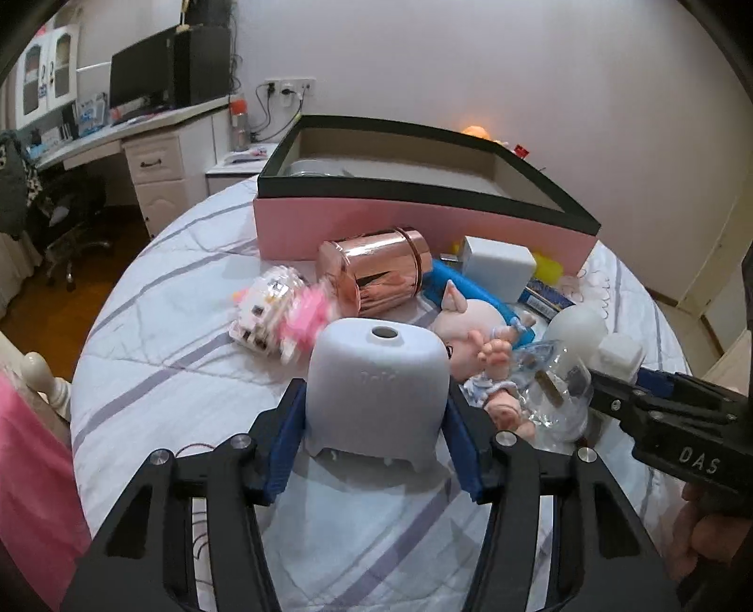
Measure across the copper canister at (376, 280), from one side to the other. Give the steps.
True size ≈ 4.1 cm
Edge pixels: (367, 234), (383, 311)
Apparent size = sqrt((383 - 367)^2 + (311 - 234)^2) = 79 px
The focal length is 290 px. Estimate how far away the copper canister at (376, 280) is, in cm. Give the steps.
Distance = focal length * true size / apparent size = 290 * 4.1 / 79 = 15.1 cm
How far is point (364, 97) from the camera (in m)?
1.053
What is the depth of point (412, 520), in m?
0.089
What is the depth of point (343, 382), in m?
0.091
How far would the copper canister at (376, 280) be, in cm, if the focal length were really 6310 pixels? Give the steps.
Distance = focal length * true size / apparent size = 6310 * 4.1 / 79 = 327.5 cm
